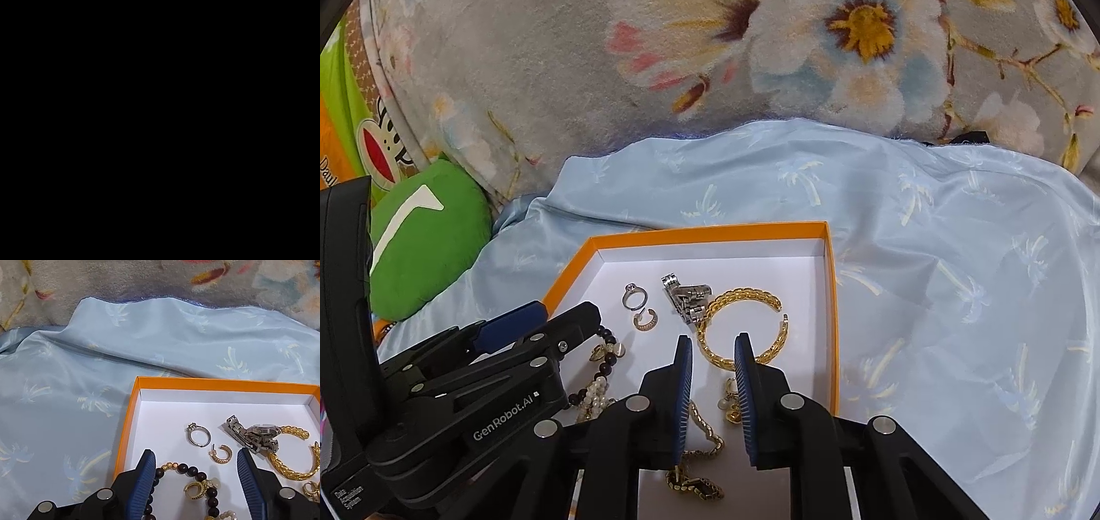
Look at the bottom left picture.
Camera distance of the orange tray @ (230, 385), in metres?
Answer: About 0.202 m.
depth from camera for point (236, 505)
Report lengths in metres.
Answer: Its depth is about 0.133 m.
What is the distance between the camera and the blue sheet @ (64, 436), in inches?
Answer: Roughly 7.3 in.
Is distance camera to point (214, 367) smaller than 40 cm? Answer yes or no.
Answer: yes
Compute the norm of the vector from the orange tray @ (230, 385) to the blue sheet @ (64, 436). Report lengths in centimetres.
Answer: About 17.0 cm.
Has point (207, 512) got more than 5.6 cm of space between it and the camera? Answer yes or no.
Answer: yes
